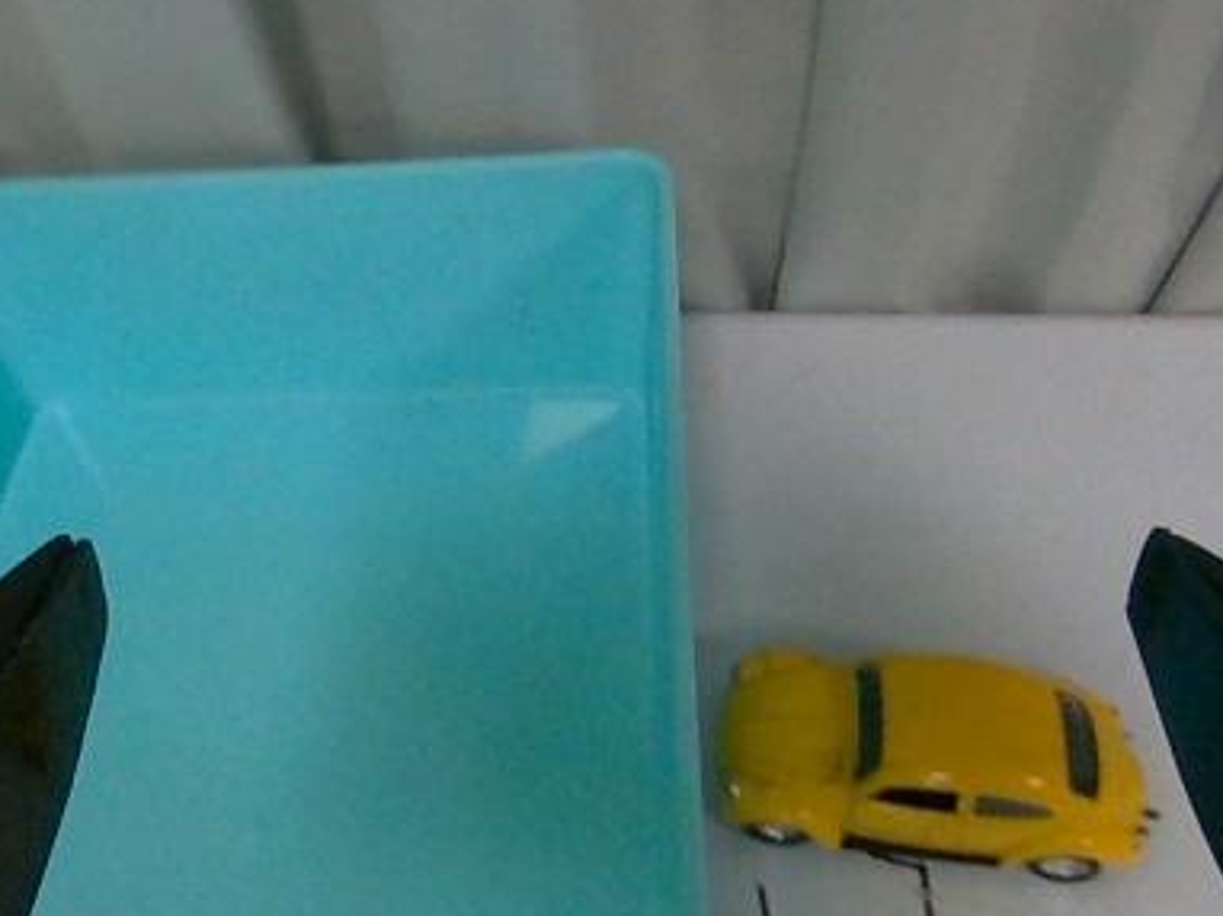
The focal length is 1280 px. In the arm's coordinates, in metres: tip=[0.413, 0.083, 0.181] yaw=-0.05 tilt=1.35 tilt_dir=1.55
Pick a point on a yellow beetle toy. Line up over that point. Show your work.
Yellow beetle toy: pixel (926, 767)
Spot straight below the gripper: below the picture
Offset right in the picture: about 0.074 m
Offset up in the picture: about 0.085 m
Picture right, in the arm's axes = (cos(yaw), sin(yaw)) = (cos(-0.05), sin(-0.05)) = (0.999, -0.050)
Picture up, in the arm's axes = (-sin(yaw), cos(yaw)) = (0.050, 0.999)
Move = offset right * picture right + offset up * picture up = 0.074 * (0.999, -0.050) + 0.085 * (0.050, 0.999) = (0.078, 0.081) m
Goal = tip + move = (0.413, 0.083) + (0.078, 0.081) = (0.491, 0.164) m
Length of the move = sqrt(0.078^2 + 0.081^2) = 0.112 m
Lined up already (within 0.02 m)? 0.112 >= 0.02, so no
